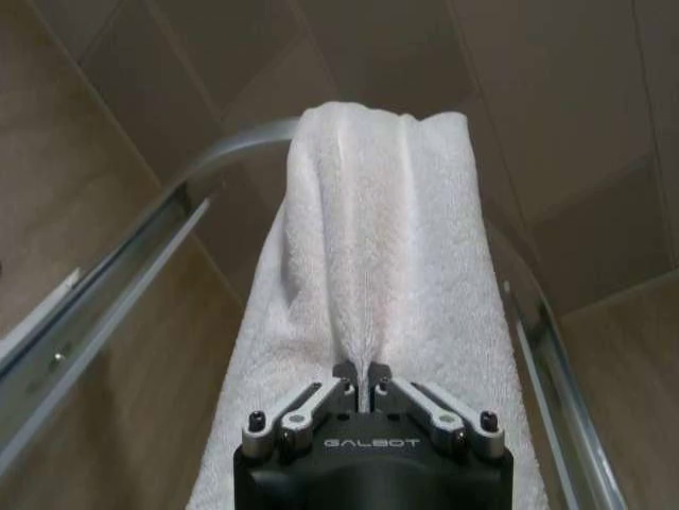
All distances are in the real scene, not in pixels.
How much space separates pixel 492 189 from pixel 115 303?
32.68 inches

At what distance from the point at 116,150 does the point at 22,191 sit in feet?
0.840

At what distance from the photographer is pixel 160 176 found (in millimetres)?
1018

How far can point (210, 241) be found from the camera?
1080 millimetres

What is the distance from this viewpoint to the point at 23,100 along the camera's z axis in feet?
2.633

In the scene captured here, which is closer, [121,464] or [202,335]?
[121,464]

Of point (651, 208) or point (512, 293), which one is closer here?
point (512, 293)

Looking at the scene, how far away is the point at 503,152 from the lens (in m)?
0.847

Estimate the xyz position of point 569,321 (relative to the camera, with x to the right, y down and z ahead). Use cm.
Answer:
(65.2, 12.9, 100.0)

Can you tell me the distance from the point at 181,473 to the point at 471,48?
1007 millimetres

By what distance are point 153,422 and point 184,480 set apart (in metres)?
0.130

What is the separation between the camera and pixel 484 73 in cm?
78.3

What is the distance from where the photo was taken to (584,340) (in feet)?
3.121

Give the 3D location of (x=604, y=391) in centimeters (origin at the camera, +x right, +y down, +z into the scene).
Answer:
(63.9, 23.8, 84.8)

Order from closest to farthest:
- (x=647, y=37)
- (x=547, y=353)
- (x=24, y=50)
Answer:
(x=547, y=353) < (x=647, y=37) < (x=24, y=50)

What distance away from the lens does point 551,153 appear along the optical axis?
0.832 m

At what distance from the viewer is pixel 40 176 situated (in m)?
0.781

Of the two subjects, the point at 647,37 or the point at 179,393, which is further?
the point at 179,393

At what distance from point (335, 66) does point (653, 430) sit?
3.047 ft

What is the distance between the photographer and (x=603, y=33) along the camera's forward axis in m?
0.719

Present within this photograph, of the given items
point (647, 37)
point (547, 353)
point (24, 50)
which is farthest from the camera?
point (24, 50)

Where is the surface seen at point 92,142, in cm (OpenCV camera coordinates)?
(-66.3, -23.6, 91.0)

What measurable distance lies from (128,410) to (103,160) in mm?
500
